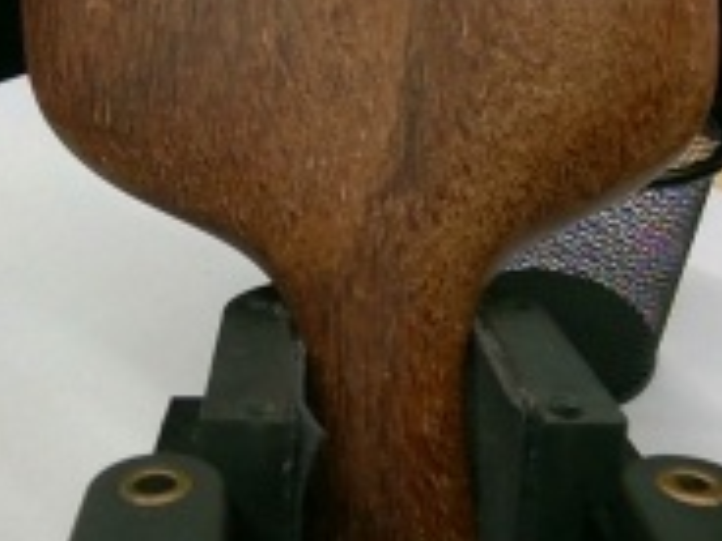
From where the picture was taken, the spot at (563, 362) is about 8.0 centimeters away.
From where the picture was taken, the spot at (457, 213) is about 7.5 centimeters away.
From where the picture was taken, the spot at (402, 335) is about 7.9 centimeters away.
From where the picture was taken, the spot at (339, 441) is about 8.2 centimeters away.
